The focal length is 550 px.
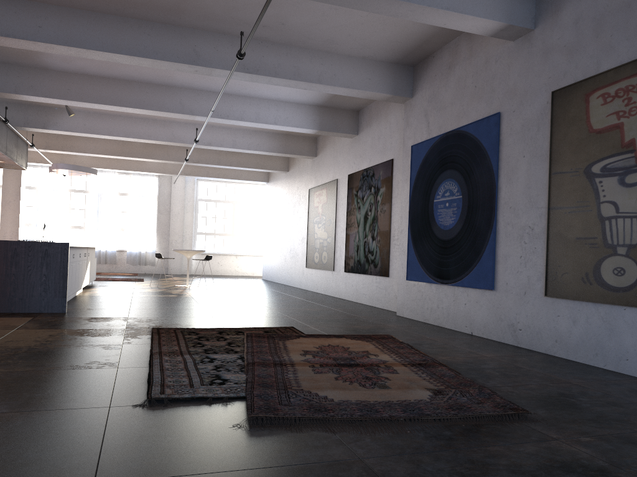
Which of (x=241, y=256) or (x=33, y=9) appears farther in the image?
(x=241, y=256)

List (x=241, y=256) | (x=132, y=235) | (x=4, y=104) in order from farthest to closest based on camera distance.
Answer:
(x=241, y=256), (x=132, y=235), (x=4, y=104)

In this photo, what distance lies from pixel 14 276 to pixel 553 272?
22.1 ft

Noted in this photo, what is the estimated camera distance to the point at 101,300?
371 inches

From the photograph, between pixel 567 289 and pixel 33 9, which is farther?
pixel 33 9

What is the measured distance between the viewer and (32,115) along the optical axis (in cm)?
1203

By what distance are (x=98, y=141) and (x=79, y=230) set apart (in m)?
6.24

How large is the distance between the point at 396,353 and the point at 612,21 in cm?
361

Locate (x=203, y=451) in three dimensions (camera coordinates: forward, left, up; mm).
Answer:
(2497, 626, -914)

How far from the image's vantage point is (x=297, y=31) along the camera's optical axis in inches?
297

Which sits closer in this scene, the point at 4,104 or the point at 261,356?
the point at 261,356

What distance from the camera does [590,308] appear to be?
16.7 ft

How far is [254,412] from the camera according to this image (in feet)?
9.92

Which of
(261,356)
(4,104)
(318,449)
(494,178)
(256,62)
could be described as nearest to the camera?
(318,449)

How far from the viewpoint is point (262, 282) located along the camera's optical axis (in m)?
17.3

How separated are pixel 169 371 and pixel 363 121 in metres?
8.21

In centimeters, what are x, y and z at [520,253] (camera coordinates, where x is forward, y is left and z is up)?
(606, -197, -3)

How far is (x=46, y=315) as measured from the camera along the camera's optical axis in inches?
281

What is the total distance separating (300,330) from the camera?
264 inches

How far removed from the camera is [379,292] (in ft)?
33.4

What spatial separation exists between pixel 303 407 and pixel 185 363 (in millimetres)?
1548

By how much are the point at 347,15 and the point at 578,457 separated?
236 inches

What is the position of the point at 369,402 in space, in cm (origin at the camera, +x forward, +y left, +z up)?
(335, -17, -93)
